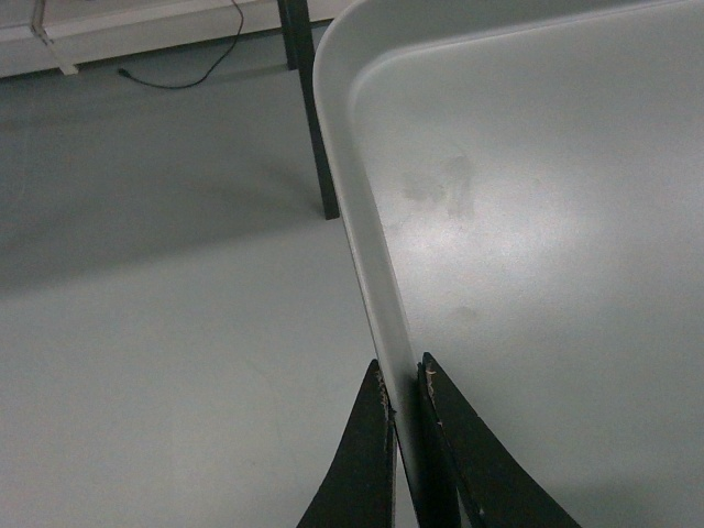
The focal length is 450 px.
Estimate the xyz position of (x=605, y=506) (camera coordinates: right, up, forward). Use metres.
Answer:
(0.057, -0.054, 0.100)

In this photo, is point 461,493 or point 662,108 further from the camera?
point 662,108

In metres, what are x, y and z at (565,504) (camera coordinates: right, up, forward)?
(0.041, -0.047, 0.087)

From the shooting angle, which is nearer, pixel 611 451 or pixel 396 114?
pixel 611 451

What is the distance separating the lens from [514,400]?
0.334ft

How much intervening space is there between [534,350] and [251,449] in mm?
877

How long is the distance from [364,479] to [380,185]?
7.7cm

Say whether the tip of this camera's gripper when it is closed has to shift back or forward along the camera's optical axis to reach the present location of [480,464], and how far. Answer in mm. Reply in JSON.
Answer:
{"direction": "back", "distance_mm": 33}

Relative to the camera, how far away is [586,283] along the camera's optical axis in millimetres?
108

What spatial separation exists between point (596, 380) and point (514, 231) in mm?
41

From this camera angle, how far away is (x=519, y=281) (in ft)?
0.357

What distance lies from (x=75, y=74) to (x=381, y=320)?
5.560 feet

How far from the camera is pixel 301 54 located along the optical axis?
31.96 inches

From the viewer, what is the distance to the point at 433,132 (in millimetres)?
124

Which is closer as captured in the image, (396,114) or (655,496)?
(655,496)

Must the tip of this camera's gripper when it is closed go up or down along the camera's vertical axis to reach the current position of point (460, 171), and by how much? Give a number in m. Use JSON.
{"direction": "up", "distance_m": 0.050}

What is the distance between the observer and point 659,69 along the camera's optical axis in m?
0.130

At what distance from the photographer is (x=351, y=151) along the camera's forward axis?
0.383ft

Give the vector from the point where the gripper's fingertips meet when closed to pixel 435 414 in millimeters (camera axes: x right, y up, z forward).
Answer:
(5, -3, -23)

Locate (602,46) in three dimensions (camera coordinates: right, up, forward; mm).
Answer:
(73, 67, 131)

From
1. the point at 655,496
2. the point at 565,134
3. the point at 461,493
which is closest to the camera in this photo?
the point at 461,493

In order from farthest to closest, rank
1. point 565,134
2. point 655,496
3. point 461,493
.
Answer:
point 565,134 > point 655,496 > point 461,493

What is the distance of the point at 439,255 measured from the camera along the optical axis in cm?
11.2

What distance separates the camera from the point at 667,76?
0.129 metres

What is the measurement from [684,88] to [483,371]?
0.345 ft

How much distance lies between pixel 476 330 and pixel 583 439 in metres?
0.037

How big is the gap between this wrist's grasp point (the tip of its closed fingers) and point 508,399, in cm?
2.7
